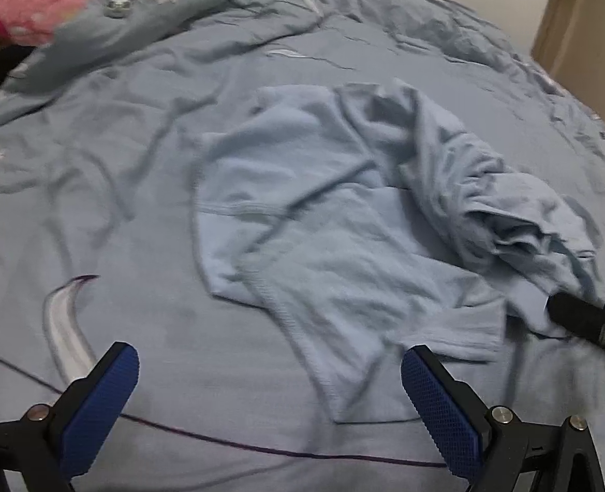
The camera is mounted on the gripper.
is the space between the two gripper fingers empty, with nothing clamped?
Yes, nothing is gripped
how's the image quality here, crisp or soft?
Soft and a bit grainy
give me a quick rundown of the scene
A crumpled light blue garment lies on wrinkled grey-blue bedding that has a thin dark curved line and a pale leaf-like shape printed on it. Two dark gripper fingers with blue inner pads come in from the bottom of the frame. Something pink is partly visible in the top left corner.
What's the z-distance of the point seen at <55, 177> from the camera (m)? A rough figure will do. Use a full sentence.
From the viewpoint of this photo, the point seen at <55, 177> is 0.19 meters away.
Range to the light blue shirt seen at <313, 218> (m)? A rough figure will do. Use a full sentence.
From the viewpoint of this photo, the light blue shirt seen at <313, 218> is 0.19 meters away.
